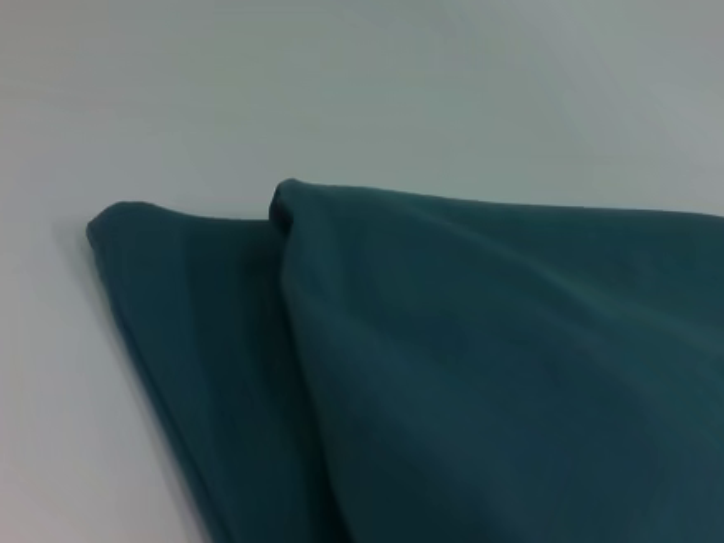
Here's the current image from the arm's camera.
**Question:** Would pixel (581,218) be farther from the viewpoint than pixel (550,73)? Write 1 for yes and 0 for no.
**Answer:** 0

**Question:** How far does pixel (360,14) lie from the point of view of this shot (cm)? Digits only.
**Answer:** 54.7

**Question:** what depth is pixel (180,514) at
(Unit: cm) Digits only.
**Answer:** 24.3

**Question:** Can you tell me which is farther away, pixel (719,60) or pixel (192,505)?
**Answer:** pixel (719,60)

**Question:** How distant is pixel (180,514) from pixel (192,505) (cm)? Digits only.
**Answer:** 0.5

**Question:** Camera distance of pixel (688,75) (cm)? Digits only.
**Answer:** 66.0

